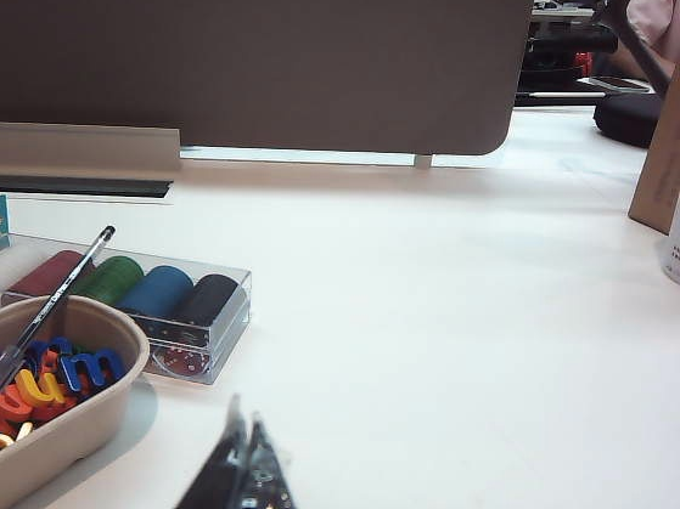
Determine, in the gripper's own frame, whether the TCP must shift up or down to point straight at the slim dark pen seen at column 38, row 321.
Down.
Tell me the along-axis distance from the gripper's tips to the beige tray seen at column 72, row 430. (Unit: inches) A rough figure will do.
4 inches.
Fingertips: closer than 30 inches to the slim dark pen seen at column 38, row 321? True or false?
True.
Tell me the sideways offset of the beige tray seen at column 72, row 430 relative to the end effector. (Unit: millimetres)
Left 101 millimetres.
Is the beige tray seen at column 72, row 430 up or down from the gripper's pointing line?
Down.
